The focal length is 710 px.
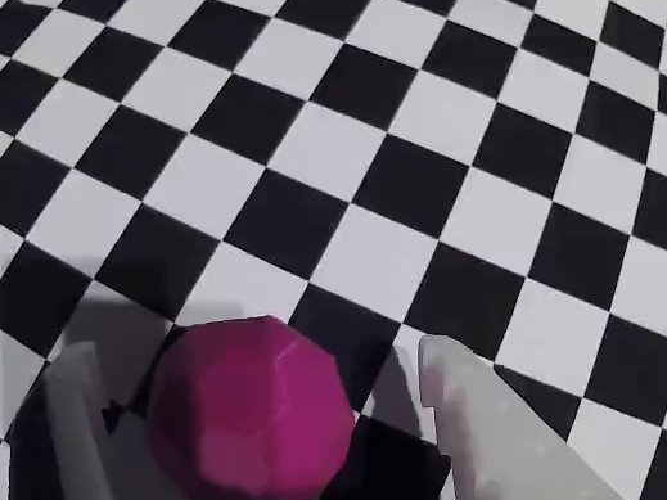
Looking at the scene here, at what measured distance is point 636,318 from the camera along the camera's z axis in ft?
0.457

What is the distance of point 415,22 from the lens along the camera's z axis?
0.174 m

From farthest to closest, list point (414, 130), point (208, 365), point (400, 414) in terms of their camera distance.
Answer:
point (414, 130) > point (400, 414) > point (208, 365)

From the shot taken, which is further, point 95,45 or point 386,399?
point 95,45

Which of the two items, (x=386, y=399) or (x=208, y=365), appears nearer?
(x=208, y=365)

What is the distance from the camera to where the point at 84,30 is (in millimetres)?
170

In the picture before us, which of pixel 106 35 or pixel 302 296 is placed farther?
pixel 106 35

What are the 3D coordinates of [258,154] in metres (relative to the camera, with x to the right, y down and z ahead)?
(-0.016, -0.021, 0.154)

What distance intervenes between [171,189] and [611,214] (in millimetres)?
98

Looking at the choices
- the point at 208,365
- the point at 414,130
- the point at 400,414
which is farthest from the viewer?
the point at 414,130

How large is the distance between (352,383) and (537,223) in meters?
0.054

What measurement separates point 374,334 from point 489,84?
0.230 feet

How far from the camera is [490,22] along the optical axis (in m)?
0.175

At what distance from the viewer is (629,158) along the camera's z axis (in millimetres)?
157

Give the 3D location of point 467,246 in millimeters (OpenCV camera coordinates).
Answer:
(28, -1, 146)

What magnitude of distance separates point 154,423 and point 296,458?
0.023 metres

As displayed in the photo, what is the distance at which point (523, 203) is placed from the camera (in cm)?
15.1

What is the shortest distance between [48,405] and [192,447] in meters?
0.024

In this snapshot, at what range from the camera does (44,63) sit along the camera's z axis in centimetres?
16.5

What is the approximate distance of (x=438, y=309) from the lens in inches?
5.52

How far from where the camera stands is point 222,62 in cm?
16.6

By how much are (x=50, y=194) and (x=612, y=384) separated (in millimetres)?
128

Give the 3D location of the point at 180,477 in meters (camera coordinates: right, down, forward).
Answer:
(-0.024, 0.035, 0.101)
